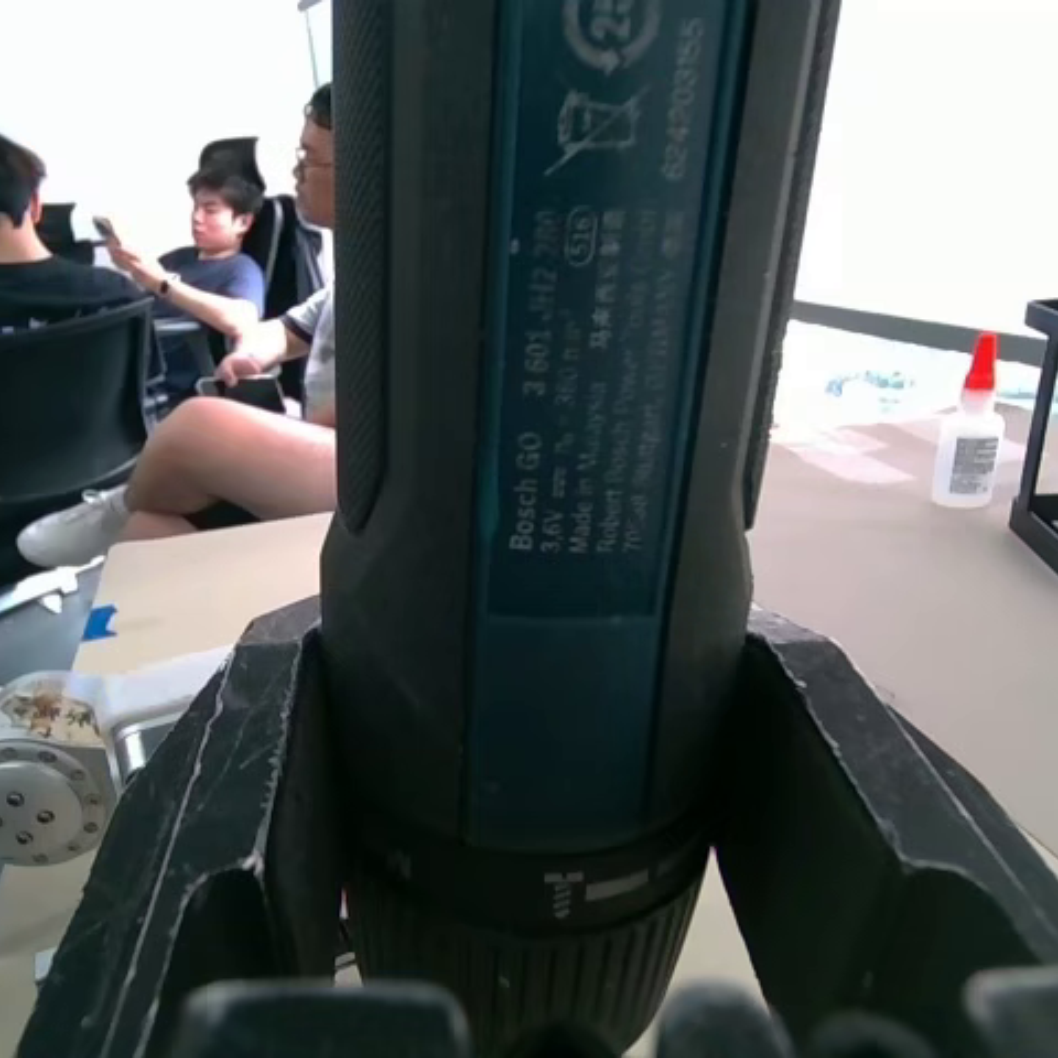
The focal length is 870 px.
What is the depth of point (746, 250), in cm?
5.8
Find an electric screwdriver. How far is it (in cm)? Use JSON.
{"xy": [574, 177], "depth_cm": 5.5}
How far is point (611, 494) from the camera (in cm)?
6.0
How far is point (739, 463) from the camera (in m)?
0.063
